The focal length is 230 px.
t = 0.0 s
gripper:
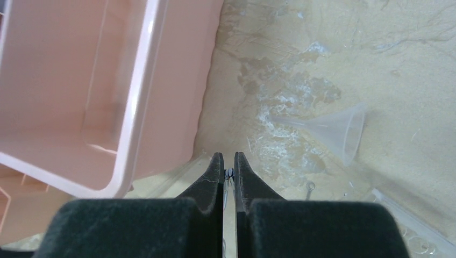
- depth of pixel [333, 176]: 25.9 centimetres
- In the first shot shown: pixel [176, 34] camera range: 21.7 centimetres
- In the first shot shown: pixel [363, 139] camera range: 25.0 centimetres
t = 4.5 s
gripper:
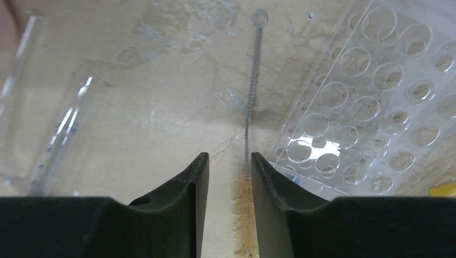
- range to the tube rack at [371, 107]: 15.6 centimetres
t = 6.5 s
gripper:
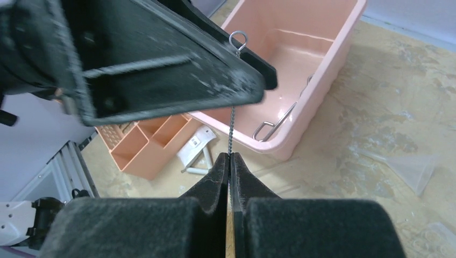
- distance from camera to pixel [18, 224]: 39.3 centimetres
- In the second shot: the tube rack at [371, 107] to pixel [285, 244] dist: 13.2 centimetres
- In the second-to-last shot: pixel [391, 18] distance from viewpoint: 13.3 centimetres
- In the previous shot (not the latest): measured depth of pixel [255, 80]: 15.8 centimetres
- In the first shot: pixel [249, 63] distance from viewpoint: 30.2 centimetres
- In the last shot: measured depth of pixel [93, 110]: 10.8 centimetres
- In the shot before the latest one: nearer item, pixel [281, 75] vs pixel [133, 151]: pixel [281, 75]
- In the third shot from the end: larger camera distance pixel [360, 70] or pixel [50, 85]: pixel [50, 85]
